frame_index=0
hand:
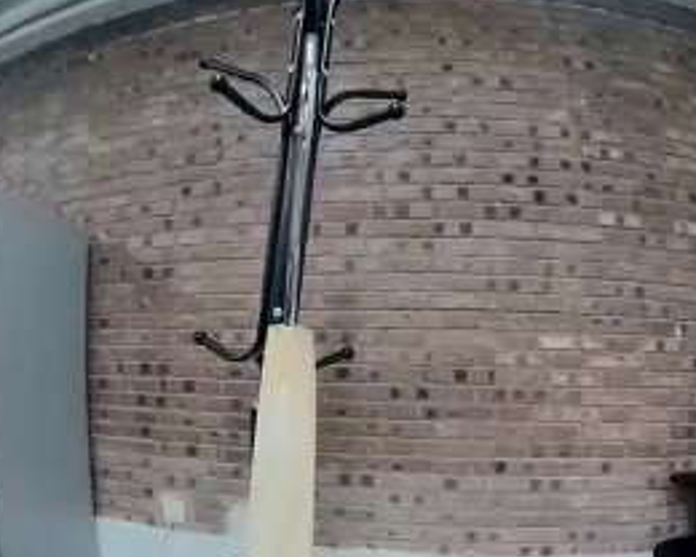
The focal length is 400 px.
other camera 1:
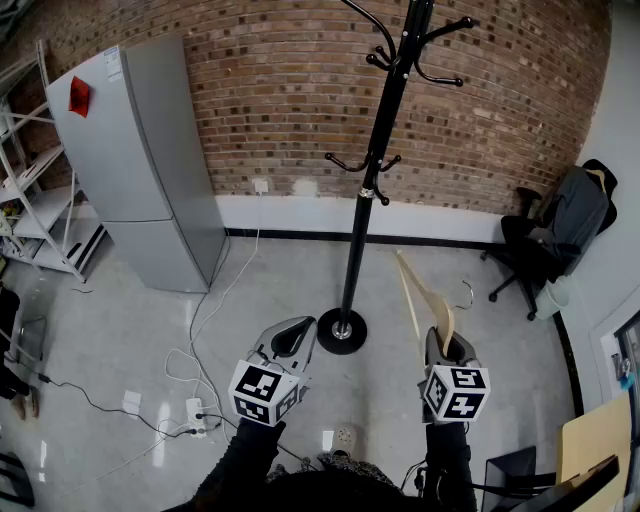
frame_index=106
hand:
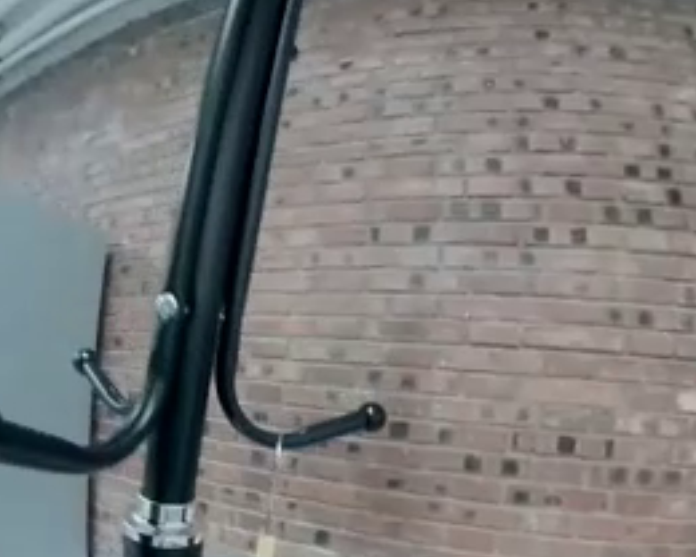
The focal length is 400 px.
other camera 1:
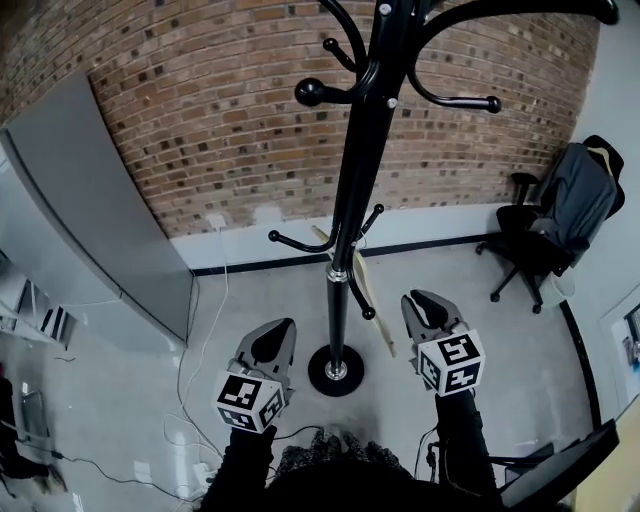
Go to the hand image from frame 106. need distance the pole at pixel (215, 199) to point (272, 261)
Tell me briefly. Just about 0.88 m.
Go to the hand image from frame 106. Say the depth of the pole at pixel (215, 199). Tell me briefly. 0.21 m.
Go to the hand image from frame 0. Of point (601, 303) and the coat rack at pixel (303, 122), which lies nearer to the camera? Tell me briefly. Should be the coat rack at pixel (303, 122).
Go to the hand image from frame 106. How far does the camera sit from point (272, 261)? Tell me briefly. It's roughly 1.07 m from the lens.
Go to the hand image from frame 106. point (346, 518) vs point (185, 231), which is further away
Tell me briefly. point (346, 518)
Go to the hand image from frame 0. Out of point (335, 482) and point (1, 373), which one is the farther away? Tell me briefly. The farther one is point (335, 482).
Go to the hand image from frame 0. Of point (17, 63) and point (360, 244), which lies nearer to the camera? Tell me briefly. Point (360, 244) is nearer.
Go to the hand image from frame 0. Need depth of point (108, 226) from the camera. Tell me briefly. Somewhere near 1.37 m.
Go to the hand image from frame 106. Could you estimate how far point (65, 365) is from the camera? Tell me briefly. It's about 0.97 m away.
